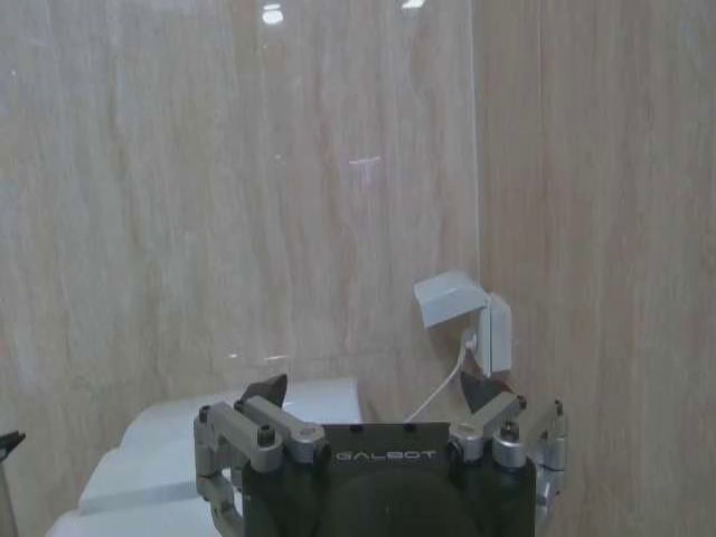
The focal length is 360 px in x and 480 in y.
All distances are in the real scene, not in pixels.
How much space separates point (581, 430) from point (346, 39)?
0.62 meters

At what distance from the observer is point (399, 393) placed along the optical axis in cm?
79.9

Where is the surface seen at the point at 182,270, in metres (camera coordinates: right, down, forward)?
(-0.370, -0.006, 0.747)

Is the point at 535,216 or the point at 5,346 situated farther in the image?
the point at 5,346

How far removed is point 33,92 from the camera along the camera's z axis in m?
0.70

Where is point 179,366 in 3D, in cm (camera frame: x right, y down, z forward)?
(-39.2, 14.8, 77.6)

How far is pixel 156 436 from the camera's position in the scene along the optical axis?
59.7cm

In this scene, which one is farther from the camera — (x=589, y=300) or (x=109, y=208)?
(x=109, y=208)

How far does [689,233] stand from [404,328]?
0.53m

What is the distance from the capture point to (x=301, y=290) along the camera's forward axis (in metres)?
0.76

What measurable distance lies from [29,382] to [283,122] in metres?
0.69

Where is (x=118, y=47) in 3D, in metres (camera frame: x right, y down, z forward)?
(-0.466, -0.323, 0.689)

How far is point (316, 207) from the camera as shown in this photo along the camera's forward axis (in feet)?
2.43

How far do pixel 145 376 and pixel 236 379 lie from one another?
0.634 ft

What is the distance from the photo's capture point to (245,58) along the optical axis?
0.69 metres

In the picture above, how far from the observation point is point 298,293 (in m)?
0.76

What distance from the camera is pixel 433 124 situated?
2.389 ft

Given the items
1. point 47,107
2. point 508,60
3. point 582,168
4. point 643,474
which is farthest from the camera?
point 47,107

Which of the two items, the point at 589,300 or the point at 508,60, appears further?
the point at 508,60

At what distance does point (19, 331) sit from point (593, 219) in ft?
3.44

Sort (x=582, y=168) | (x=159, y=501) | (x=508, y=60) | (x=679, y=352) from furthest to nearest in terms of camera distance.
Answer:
(x=508, y=60) > (x=159, y=501) > (x=582, y=168) > (x=679, y=352)

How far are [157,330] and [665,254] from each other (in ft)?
2.74

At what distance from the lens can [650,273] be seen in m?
0.34
